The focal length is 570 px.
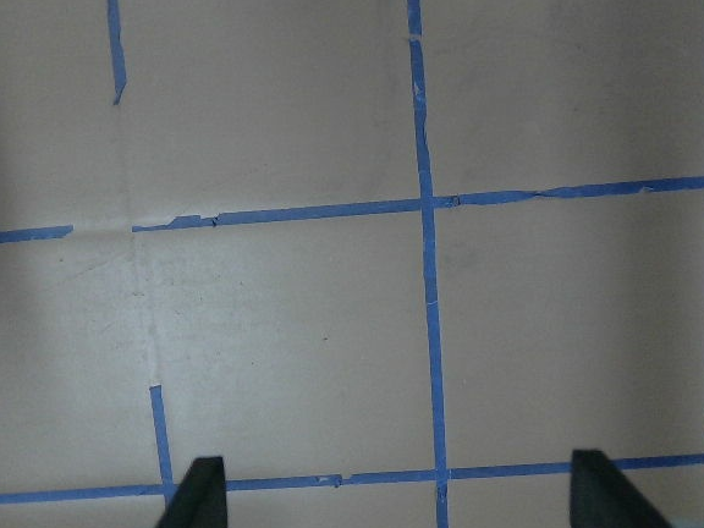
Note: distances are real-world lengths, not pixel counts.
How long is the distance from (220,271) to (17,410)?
22.6cm

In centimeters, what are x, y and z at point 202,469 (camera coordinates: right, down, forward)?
(-3.6, 5.0, 13.7)

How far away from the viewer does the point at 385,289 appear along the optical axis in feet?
1.59

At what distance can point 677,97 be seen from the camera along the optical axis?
17.91 inches

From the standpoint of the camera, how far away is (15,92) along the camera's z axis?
471 millimetres

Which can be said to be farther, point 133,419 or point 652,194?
point 133,419

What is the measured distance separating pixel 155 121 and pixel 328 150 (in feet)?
0.48

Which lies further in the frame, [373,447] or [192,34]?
[373,447]

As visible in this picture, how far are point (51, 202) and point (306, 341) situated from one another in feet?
0.81

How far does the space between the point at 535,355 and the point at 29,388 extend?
446 mm

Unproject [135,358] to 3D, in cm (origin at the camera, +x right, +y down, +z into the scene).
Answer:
(-19.0, 8.3, 49.9)

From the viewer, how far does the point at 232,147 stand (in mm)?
472

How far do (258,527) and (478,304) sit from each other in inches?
11.14

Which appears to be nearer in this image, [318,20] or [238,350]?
[318,20]

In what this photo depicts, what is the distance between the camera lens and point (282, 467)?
1.669 feet

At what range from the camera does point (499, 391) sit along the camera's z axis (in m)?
0.49

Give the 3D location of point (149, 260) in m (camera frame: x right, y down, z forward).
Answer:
(-0.173, -0.003, 0.487)

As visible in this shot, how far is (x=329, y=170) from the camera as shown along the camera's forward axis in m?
0.47

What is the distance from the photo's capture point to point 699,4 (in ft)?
1.46

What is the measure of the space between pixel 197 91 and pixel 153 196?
95 millimetres

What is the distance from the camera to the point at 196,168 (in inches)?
18.72
